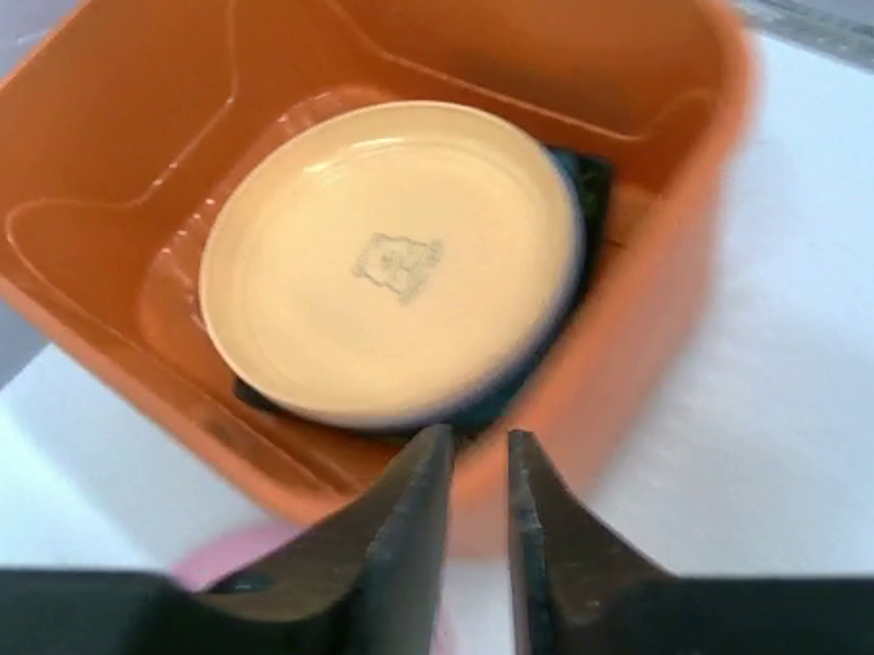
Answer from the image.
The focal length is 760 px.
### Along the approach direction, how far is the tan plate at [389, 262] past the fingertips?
approx. 0.219 meters

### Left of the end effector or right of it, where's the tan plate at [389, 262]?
left

